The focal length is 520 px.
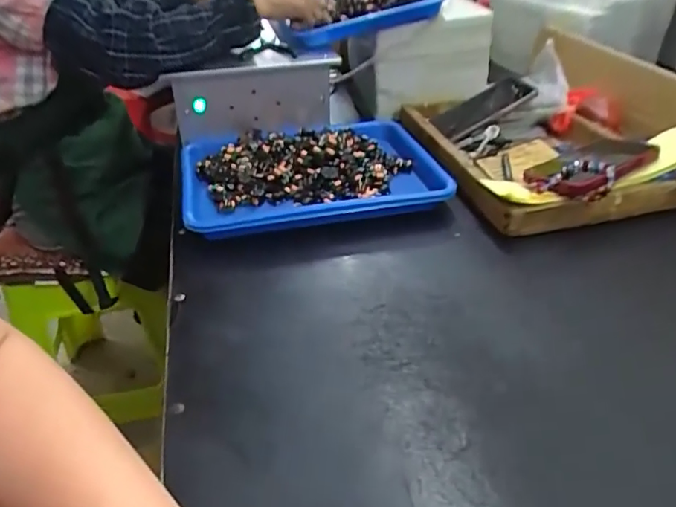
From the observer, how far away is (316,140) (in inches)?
28.54

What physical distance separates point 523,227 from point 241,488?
1.394 ft

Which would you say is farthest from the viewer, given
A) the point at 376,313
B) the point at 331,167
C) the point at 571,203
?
the point at 331,167

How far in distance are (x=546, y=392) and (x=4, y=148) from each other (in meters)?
0.870

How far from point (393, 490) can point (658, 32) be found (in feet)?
3.511

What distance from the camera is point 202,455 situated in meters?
0.380

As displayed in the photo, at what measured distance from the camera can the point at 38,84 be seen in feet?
2.490

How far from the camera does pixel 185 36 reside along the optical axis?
703 millimetres

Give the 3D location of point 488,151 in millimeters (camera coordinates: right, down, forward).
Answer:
(214, -145, 760)

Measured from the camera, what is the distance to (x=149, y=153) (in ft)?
3.236

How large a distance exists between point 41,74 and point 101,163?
17.0 cm

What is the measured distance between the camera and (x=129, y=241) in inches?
35.39

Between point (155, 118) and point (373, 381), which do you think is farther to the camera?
point (155, 118)

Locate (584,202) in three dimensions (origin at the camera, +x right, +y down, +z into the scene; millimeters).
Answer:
(280, -58, 615)

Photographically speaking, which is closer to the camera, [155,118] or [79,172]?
[79,172]

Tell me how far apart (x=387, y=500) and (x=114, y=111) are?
2.821ft

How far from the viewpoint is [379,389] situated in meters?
0.439

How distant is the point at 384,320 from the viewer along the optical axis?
512 mm

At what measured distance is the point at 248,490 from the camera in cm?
36.7

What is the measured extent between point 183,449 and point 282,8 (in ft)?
2.296

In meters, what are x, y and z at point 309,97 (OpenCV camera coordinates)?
(-0.043, -0.235, 0.785)

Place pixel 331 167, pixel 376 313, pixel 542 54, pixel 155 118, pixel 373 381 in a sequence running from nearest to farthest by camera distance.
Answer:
pixel 373 381
pixel 376 313
pixel 331 167
pixel 542 54
pixel 155 118

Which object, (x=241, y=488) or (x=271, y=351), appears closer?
(x=241, y=488)
